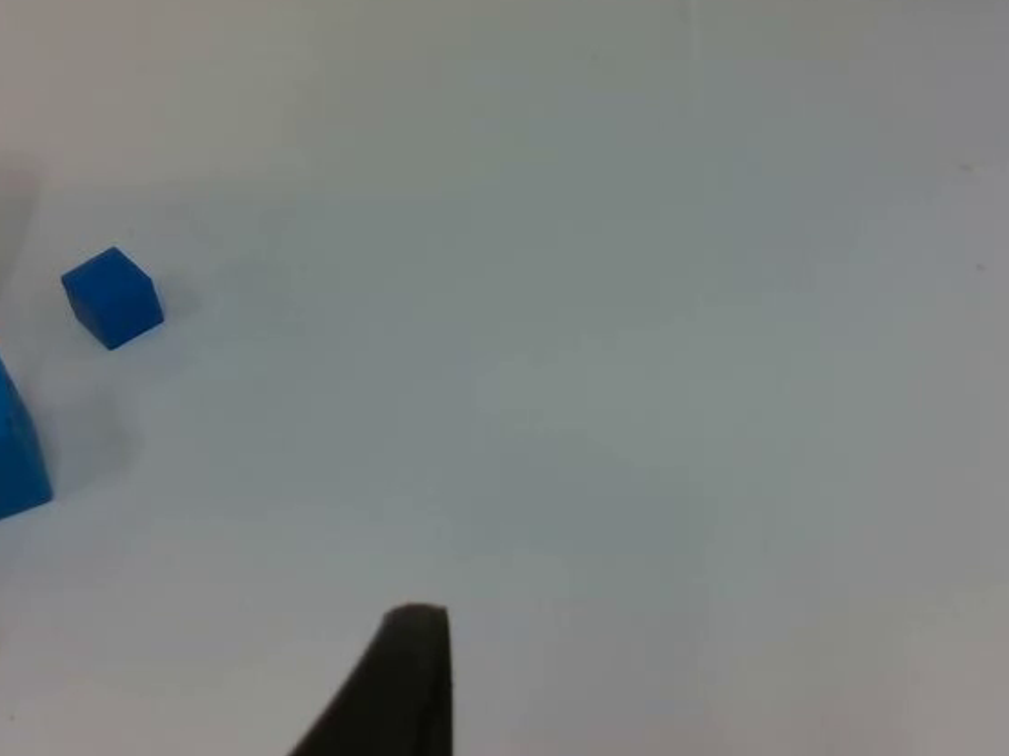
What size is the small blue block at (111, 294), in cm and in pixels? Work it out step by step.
Real size ≈ 4.1 cm
Edge pixels: (91, 259), (136, 338)
Apparent size = √((136 − 91)² + (338 − 259)²) = 91 px
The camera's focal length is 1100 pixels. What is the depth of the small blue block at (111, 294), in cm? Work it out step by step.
Depth = focal length × real size ÷ apparent size = 1100 × 4.1 ÷ 91 = 49.6 cm
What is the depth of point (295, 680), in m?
0.411
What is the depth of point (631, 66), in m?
0.655
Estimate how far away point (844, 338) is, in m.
0.519
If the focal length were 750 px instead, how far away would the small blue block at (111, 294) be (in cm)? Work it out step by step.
Depth = focal length × real size ÷ apparent size = 750 × 4.1 ÷ 91 = 33.8 cm
